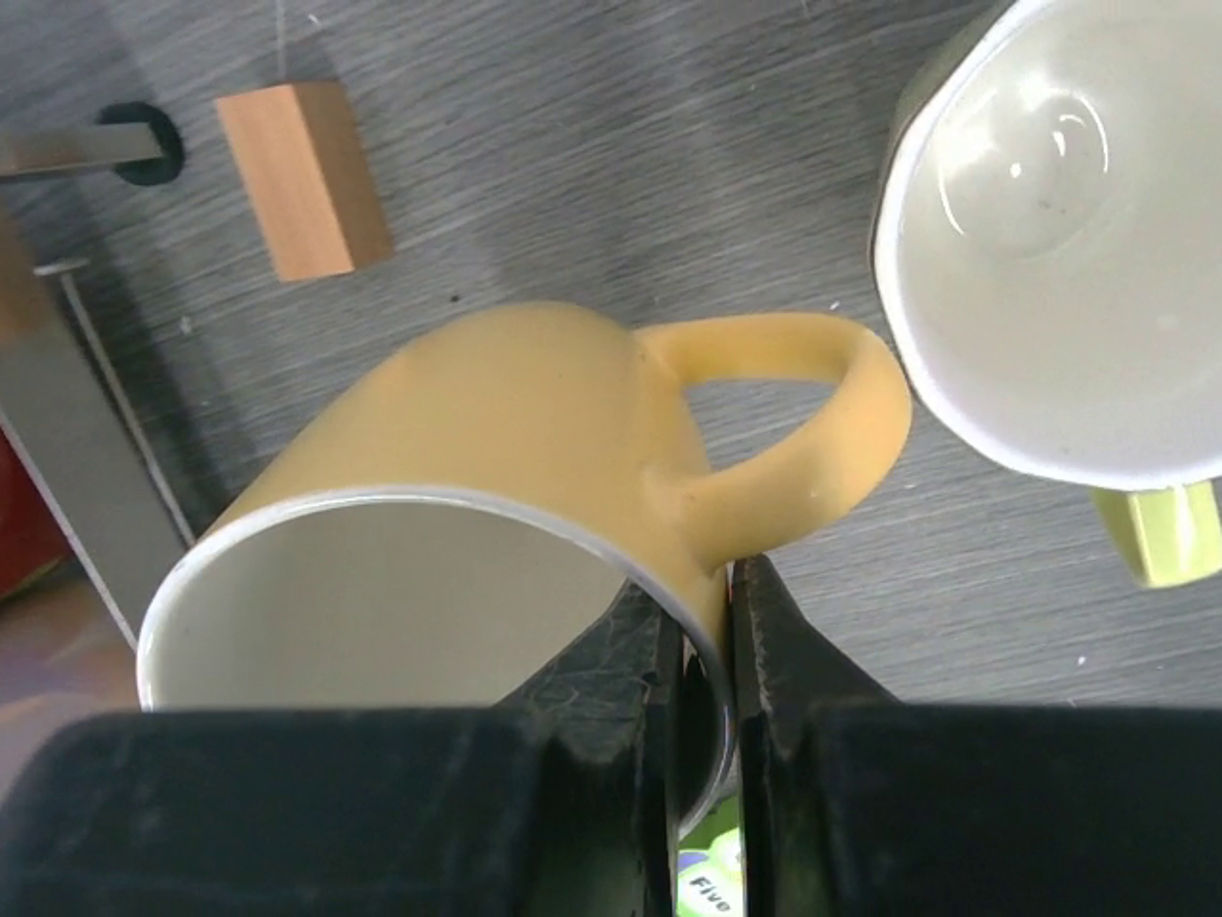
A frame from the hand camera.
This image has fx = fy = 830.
[request] Scanning this photo from top to bottom, which of the small wooden block @ (306, 176) or the lime mug @ (1159, 532) do you reach last?
[reply] the lime mug
[request] Scanning upward from the bottom edge of the image, which of the small wooden block @ (306, 176) or the lime mug @ (1159, 532) do you hit last?
[reply] the small wooden block
[request] If the image is split into two equal columns numbered 0 and 1 from the left, which holds the small wooden block @ (306, 176), column 1 or column 0?
[reply] column 0
[request] If the lime mug @ (1159, 532) stays put and the small wooden block @ (306, 176) is nudged sideways toward it, is the small wooden block @ (306, 176) nudged right or left?
[reply] right
[request] Which of the yellow mug @ (484, 428) or the lime mug @ (1159, 532) does not have the other one to its left, from the camera's view?
[reply] the yellow mug
